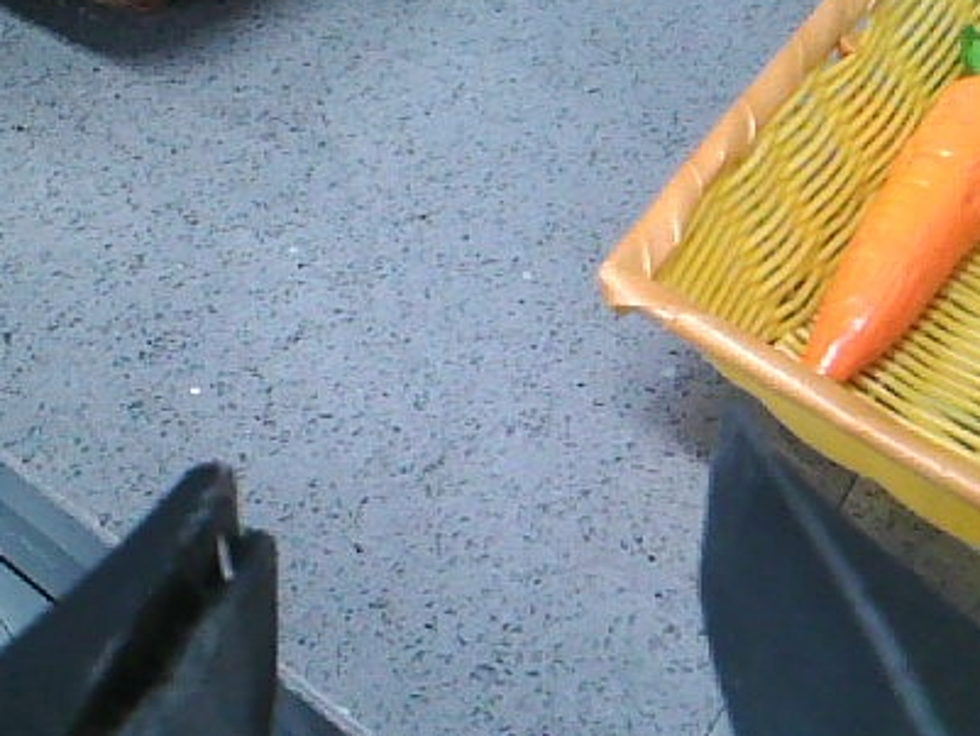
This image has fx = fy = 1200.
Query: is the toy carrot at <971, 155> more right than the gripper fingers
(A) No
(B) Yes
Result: (B)
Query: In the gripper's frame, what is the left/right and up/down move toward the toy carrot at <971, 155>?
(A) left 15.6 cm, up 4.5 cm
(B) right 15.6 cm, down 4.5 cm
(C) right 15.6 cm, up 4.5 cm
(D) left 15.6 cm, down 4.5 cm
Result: (B)
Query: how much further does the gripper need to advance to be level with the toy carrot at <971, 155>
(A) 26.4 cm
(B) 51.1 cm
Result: (A)
